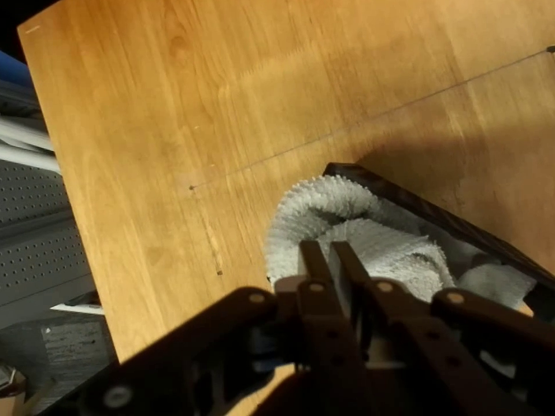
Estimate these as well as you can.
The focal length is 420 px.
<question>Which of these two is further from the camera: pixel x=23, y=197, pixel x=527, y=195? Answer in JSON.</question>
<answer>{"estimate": "pixel x=23, y=197"}</answer>
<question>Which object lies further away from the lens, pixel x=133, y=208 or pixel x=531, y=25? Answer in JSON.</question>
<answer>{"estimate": "pixel x=133, y=208"}</answer>
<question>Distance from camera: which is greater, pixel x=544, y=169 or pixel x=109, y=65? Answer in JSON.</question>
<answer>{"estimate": "pixel x=109, y=65"}</answer>
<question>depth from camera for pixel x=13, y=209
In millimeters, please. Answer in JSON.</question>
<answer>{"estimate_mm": 996}</answer>
